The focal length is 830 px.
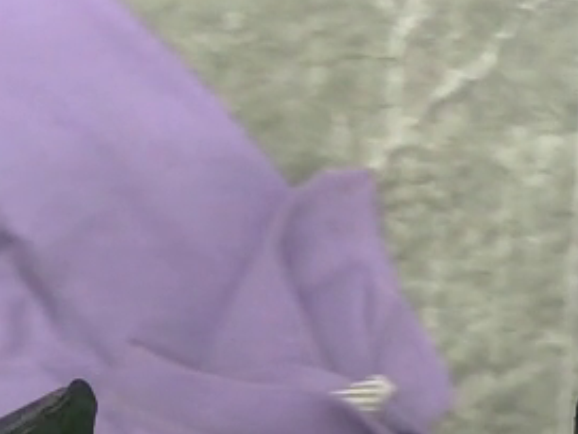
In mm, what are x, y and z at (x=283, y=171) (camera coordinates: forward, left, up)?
(354, 2, 18)

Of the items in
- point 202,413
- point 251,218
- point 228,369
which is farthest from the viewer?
point 251,218

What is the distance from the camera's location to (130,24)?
0.348 m

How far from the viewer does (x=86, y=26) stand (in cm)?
34.3

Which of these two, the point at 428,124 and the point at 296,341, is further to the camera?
the point at 428,124

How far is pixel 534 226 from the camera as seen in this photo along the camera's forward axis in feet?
1.275

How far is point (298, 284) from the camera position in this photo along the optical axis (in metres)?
0.344

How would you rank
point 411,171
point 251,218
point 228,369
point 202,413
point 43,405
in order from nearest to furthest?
point 43,405 → point 202,413 → point 228,369 → point 251,218 → point 411,171

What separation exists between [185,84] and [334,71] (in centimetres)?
6.7

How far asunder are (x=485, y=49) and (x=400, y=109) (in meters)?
0.059

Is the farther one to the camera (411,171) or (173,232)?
(411,171)

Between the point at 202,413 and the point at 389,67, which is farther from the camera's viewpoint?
the point at 389,67

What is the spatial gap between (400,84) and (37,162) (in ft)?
0.529

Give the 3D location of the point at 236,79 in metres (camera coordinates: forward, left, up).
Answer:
(0.358, 0.021, 0.056)

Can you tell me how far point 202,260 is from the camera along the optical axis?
1.095ft

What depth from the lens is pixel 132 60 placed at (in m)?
0.345

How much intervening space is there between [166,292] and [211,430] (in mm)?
60

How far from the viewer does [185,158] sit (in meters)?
0.342

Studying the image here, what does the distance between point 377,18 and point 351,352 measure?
0.153 metres

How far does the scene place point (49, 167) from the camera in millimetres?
324

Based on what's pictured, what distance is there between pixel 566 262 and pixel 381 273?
0.329 ft

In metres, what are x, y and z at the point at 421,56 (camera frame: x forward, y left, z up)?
(0.391, -0.062, 0.073)

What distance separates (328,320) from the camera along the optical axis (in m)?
0.343
